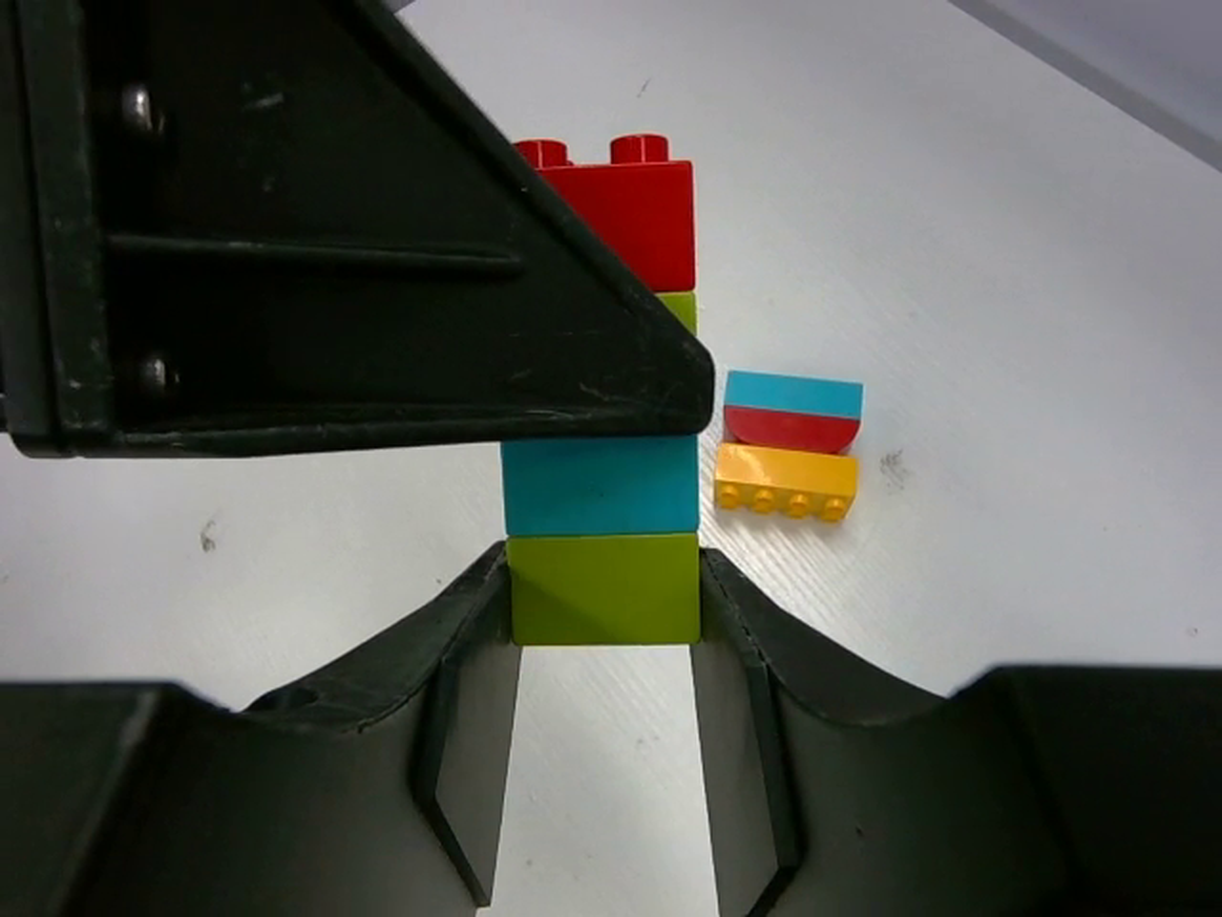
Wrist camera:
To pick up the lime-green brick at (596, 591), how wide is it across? 0.018 m
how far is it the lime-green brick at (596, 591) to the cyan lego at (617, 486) 0.018 m
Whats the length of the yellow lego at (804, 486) 0.062 m
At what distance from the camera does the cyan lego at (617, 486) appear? 0.120 m
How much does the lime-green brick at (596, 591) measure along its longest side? 0.030 m
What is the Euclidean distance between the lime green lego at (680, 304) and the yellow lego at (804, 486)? 0.235 m
